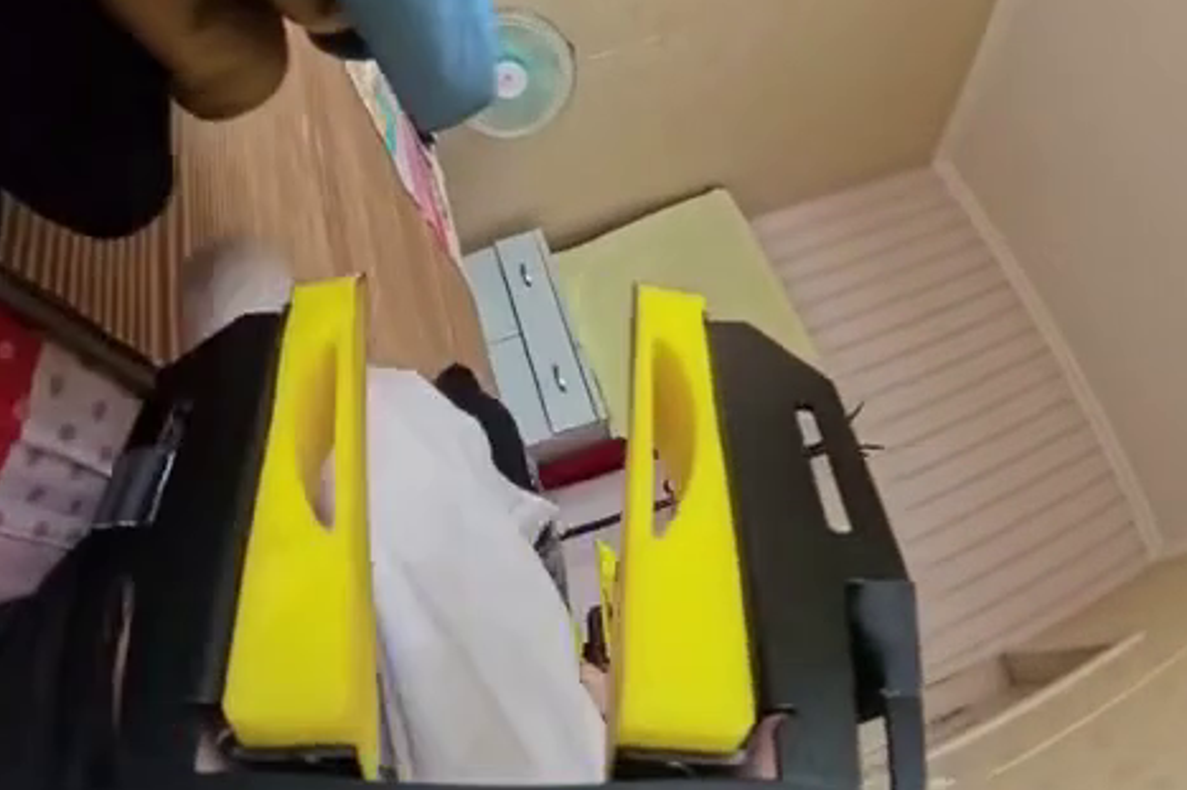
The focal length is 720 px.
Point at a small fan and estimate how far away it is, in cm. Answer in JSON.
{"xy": [537, 69], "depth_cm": 305.2}
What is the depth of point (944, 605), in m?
4.086
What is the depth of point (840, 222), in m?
5.118
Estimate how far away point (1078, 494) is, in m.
4.065
